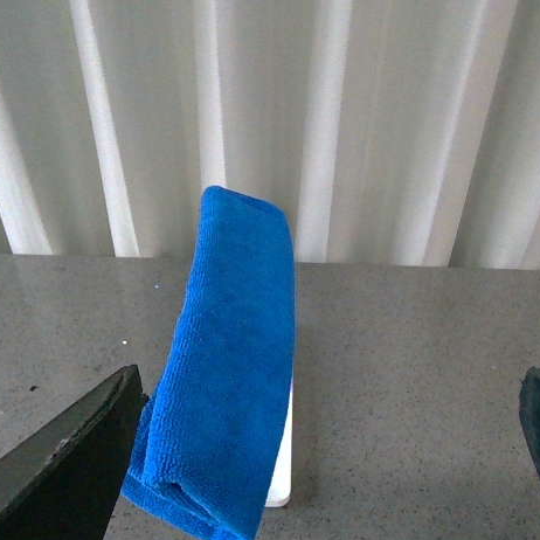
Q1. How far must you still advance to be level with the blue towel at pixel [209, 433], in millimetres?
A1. Approximately 107 millimetres.

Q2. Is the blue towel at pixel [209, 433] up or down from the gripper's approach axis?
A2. Down.

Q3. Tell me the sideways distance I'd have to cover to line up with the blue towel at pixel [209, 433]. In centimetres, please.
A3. 5.0 centimetres to the left.

